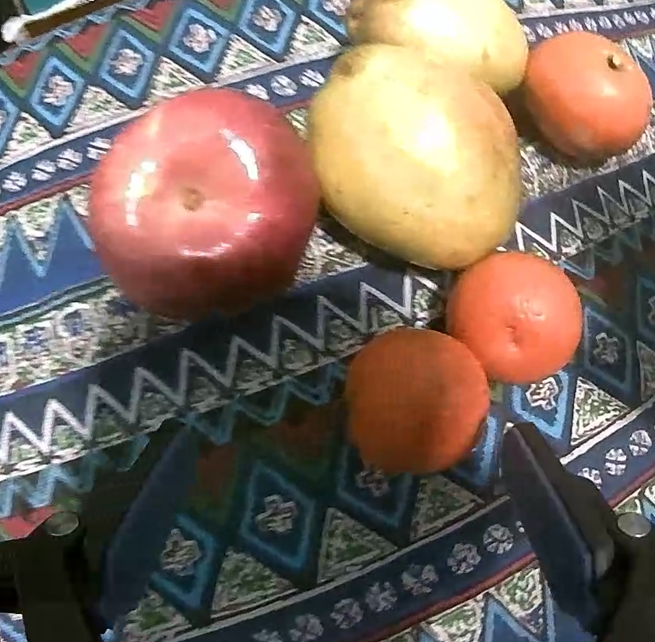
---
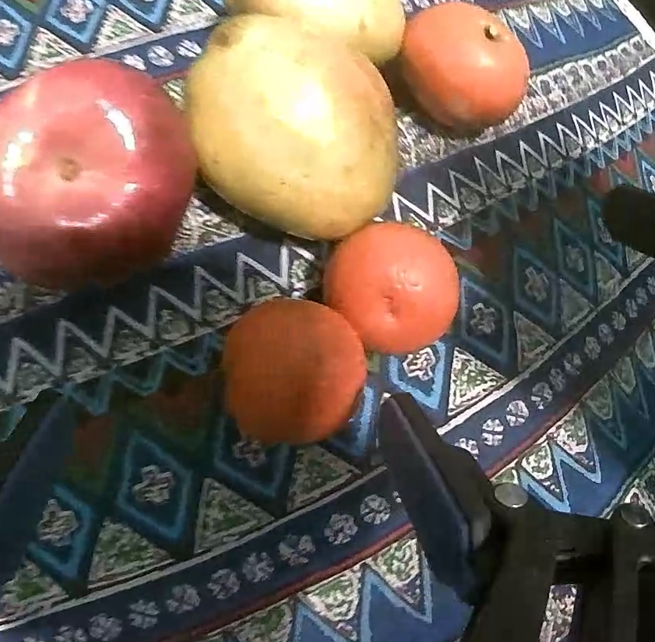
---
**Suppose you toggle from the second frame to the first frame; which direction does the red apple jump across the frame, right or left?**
Right.

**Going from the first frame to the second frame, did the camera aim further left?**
No.

